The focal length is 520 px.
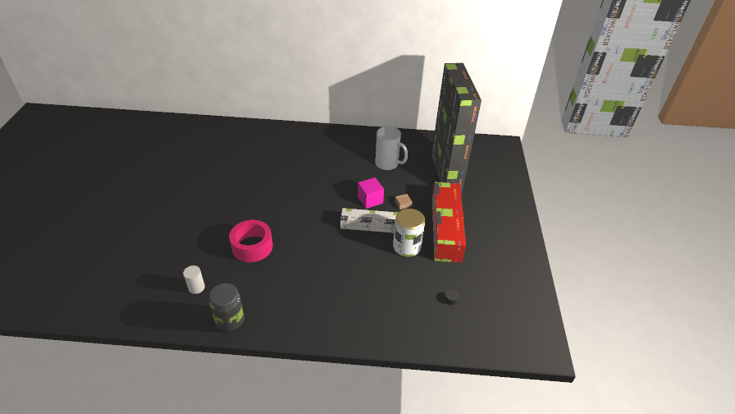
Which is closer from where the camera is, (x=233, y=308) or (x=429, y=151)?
(x=233, y=308)

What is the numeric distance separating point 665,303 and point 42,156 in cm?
236.0

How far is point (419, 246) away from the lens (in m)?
1.35

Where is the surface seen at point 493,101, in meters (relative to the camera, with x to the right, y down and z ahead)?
(0.404, -0.338, 1.679)

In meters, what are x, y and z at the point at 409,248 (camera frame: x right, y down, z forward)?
(0.108, 0.106, 1.333)

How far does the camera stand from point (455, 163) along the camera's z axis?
4.791 ft

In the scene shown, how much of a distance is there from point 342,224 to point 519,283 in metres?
0.48

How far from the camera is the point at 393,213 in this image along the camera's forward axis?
1420mm

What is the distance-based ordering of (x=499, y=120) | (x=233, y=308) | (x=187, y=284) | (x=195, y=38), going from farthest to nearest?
(x=499, y=120), (x=195, y=38), (x=187, y=284), (x=233, y=308)

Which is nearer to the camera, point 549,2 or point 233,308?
point 233,308

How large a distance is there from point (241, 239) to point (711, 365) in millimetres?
1788

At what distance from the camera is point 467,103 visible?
1325 mm

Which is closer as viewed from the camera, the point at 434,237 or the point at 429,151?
the point at 434,237

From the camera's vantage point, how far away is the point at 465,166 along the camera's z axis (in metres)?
1.47

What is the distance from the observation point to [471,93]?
134.5 centimetres

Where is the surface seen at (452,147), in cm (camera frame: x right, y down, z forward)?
(23.1, -16.2, 142.1)

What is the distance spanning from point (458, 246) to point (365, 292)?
261 millimetres

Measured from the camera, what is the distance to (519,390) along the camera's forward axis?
185.8cm

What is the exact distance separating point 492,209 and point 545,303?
33.2 centimetres

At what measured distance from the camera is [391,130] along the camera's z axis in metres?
1.59

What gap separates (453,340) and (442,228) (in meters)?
0.29

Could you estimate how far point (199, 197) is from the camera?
149.8 cm

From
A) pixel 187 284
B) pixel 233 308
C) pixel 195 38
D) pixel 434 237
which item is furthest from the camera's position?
pixel 195 38
